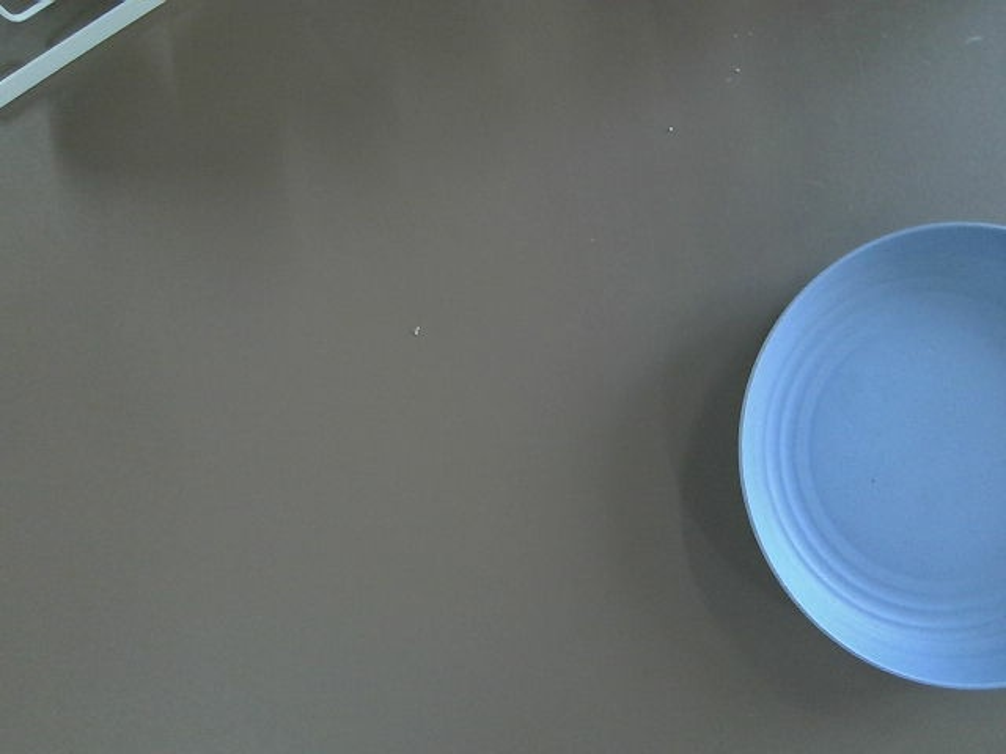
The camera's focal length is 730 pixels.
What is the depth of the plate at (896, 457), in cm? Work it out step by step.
True span ≈ 20.6 cm
Opposite edges: (872, 242), (872, 663)
Span in the image = 663 - 242 = 421 px
Depth = focal length · true span / span in the image = 730 · 20.6 / 421 = 35.7 cm
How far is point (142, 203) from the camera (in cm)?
38.8
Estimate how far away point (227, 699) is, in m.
0.37
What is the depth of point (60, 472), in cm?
37.9
